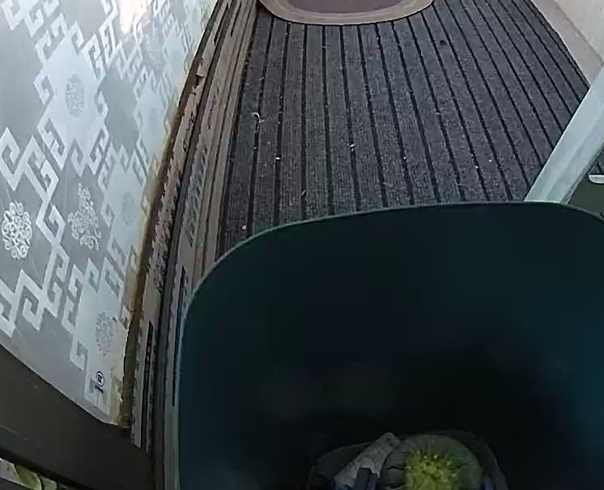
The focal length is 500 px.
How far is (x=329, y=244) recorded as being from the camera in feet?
0.76

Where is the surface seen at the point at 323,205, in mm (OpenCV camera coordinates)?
(25, -48, 611)

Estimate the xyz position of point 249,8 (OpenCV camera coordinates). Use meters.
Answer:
(-0.125, -0.464, 0.895)

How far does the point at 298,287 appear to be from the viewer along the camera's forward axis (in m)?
0.24

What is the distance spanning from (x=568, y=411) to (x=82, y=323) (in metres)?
0.32

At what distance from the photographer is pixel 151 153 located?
0.46m

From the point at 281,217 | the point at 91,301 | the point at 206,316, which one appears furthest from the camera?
the point at 281,217

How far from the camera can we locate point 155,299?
16.45 inches

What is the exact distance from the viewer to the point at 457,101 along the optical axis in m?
0.72

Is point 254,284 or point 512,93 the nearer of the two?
point 254,284

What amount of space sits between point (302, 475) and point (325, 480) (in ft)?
0.07

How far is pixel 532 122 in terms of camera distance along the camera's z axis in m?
0.69

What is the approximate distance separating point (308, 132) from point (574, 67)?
51.9 centimetres

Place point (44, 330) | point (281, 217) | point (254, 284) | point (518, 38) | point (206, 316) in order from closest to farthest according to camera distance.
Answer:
point (206, 316), point (254, 284), point (44, 330), point (281, 217), point (518, 38)

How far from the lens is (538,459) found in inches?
12.54

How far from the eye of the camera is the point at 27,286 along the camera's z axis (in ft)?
0.78

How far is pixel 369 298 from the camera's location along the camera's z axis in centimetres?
26.3

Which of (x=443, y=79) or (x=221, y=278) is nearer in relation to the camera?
(x=221, y=278)

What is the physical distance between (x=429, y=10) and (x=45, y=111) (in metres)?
0.88

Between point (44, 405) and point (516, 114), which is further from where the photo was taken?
point (516, 114)

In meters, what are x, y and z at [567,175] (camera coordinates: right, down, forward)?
(0.178, -0.055, 0.308)

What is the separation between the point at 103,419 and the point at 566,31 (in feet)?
3.19

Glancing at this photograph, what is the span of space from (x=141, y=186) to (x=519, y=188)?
0.46 m
